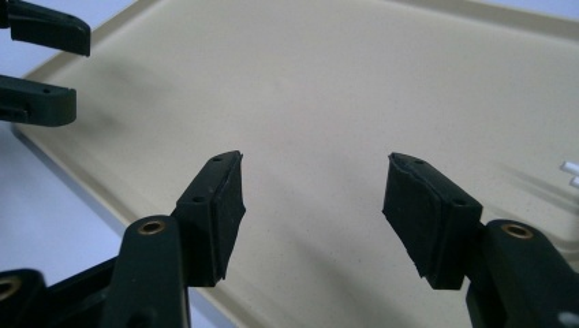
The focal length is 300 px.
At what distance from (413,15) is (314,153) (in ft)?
0.534

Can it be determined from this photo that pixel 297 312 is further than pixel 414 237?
Yes

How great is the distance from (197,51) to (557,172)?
0.286 m

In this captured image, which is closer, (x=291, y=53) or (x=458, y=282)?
(x=458, y=282)

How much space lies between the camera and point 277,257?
177 mm

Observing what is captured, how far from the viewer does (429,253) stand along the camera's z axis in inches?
3.04

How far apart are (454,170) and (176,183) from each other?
7.32 inches

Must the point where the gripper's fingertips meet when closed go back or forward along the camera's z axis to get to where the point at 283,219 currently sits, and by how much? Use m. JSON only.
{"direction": "forward", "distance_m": 0.076}

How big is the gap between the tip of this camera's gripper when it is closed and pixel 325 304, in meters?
0.088

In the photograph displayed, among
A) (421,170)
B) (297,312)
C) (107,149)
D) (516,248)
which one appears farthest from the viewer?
(107,149)

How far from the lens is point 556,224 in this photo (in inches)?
6.69

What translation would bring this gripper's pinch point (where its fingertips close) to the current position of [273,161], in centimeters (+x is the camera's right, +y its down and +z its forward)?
(-1.9, -0.8, 9.6)

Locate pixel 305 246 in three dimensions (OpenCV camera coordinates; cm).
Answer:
(1.0, 5.0, 17.9)

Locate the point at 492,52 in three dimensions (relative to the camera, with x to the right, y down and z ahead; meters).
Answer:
(0.161, -0.088, 0.233)

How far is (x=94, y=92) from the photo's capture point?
25.5cm

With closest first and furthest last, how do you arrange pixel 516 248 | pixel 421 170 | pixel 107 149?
pixel 516 248
pixel 421 170
pixel 107 149

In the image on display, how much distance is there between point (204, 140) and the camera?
0.731 feet

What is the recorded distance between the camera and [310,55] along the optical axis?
0.253 metres

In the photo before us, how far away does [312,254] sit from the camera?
6.96 inches

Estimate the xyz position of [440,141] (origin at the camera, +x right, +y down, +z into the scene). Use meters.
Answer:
(0.103, -0.015, 0.201)

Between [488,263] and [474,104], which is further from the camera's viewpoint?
[474,104]

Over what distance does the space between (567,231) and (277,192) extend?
16.9 cm

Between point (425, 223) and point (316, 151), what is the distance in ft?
0.440

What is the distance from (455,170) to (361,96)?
0.084m

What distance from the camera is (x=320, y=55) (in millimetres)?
251

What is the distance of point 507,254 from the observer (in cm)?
6.0

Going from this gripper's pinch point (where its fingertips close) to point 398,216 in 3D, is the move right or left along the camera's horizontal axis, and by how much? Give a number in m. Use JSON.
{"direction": "right", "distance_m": 0.025}
